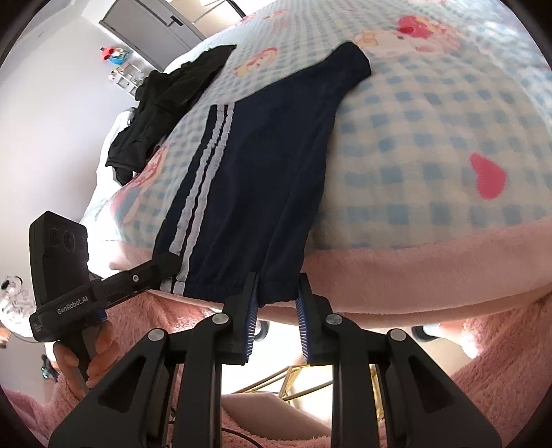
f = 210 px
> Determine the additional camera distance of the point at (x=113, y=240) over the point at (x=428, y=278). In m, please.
about 0.208 m
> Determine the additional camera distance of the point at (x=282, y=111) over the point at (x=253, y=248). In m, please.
about 0.050 m
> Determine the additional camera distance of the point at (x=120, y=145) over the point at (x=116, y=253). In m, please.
about 0.053 m
